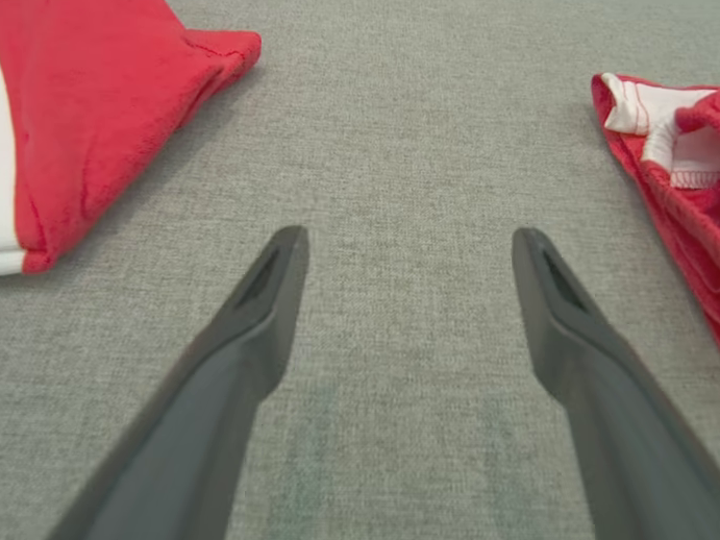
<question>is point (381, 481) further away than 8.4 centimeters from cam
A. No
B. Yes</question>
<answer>B</answer>
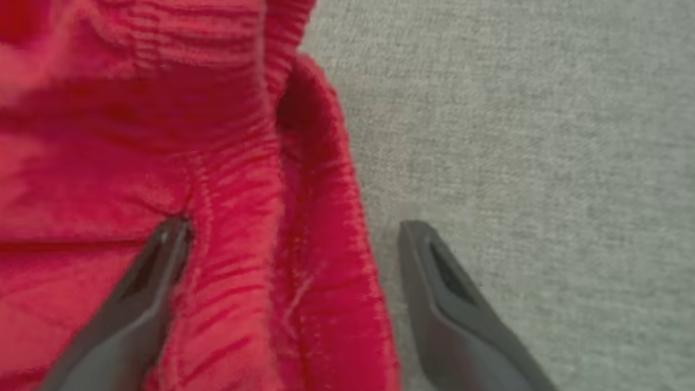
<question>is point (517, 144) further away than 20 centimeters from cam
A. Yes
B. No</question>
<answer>B</answer>
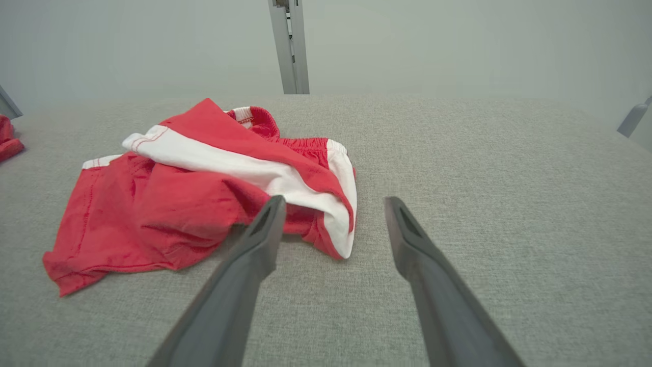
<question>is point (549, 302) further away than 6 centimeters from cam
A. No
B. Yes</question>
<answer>B</answer>
